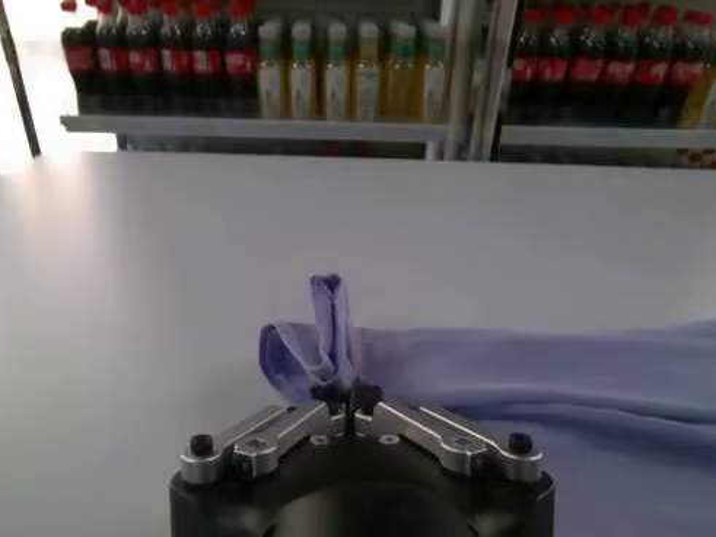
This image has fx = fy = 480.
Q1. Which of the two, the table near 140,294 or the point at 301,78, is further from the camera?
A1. the point at 301,78

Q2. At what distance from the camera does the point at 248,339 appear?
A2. roughly 28.9cm

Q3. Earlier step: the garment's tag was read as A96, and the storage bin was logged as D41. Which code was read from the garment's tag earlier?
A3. The garment's tag was read as A96.

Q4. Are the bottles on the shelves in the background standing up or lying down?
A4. Standing upright.

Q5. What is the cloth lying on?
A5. It is lying on a plain, pale tabletop.

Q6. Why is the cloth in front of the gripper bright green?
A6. It isn't green; it's purple.

